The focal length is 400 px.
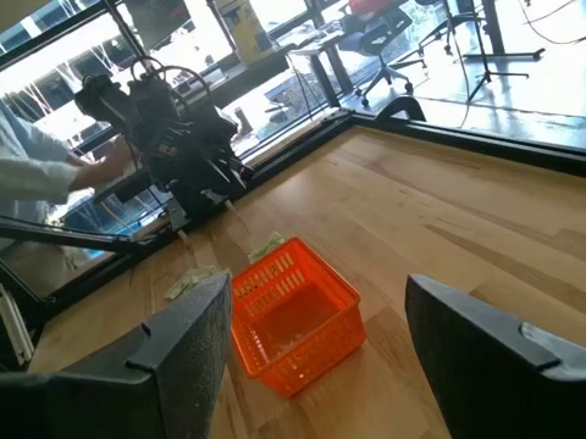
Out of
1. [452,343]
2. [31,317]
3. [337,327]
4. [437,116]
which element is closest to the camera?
[452,343]

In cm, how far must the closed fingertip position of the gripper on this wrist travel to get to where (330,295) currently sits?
31.5

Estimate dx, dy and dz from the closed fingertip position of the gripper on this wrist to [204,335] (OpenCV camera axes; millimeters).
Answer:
(-26, 5, -29)

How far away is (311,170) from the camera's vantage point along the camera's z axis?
0.738m

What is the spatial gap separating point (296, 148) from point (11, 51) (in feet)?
9.195

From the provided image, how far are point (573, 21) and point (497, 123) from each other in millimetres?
1357

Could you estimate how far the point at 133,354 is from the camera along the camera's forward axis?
0.207 ft

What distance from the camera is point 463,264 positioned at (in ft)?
1.263

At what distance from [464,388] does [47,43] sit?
129.48 inches

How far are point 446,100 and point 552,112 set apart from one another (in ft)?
2.590

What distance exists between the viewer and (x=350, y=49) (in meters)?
3.009

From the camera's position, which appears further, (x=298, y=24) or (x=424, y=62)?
(x=424, y=62)

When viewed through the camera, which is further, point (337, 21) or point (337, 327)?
point (337, 21)

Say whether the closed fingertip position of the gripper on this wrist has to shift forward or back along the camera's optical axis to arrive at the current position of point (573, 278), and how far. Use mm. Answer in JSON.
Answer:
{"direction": "forward", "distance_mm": 209}

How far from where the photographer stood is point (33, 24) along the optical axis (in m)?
2.625

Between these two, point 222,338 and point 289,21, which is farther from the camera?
point 289,21

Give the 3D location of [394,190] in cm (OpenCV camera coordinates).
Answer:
(14.0, -3.9, 54.9)

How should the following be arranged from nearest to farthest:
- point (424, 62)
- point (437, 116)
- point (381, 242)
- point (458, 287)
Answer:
point (458, 287) < point (381, 242) < point (437, 116) < point (424, 62)

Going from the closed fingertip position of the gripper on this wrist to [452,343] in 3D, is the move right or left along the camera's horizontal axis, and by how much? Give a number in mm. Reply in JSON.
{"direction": "right", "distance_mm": 25}

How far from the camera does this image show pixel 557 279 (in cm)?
32.5

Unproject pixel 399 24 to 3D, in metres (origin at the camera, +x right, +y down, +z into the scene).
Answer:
(0.850, -1.553, 3.174)

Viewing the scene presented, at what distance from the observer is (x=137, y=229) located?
840 millimetres

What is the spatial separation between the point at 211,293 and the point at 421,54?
12.202 feet

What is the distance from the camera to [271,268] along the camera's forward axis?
17.87 inches

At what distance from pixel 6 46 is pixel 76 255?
2.690 metres

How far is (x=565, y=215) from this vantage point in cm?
37.4

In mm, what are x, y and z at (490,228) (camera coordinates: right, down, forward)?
(200, 9, 405)
